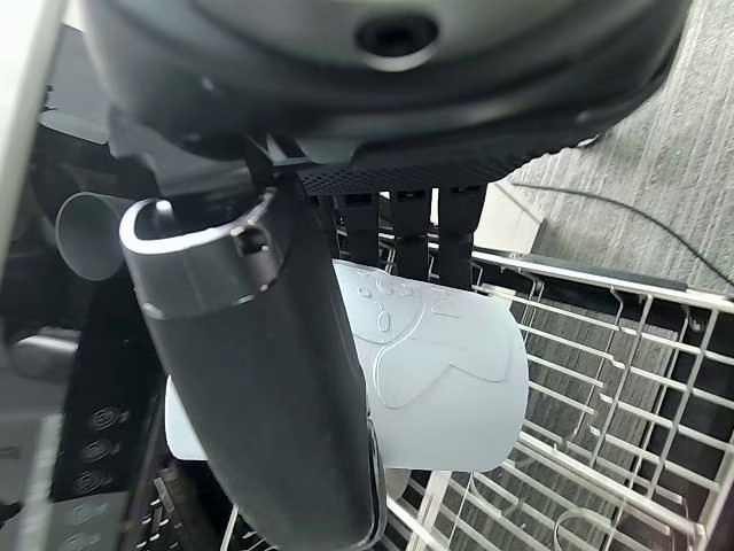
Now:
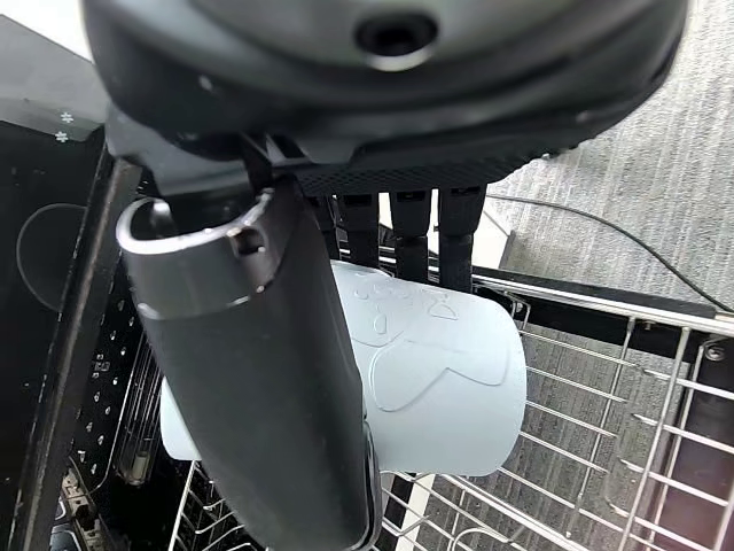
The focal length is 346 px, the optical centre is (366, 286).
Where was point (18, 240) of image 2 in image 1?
hidden
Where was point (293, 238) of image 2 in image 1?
on the gripper
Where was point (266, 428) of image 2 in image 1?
on the gripper
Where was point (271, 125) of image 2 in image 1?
on the gripper
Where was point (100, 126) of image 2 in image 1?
hidden
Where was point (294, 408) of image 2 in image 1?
on the gripper
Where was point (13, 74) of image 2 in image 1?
hidden
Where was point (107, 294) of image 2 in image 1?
hidden
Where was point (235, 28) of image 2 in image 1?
on the gripper
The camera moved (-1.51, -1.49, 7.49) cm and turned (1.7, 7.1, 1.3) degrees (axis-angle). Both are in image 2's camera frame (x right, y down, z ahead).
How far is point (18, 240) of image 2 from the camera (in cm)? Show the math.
Same point in image 1: hidden, so can't triangulate
Depth by eye ≈ 16.1 cm
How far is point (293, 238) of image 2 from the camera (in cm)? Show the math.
Same point in image 1: it moves with the camera, so can't triangulate
Depth by eye ≈ 6.2 cm
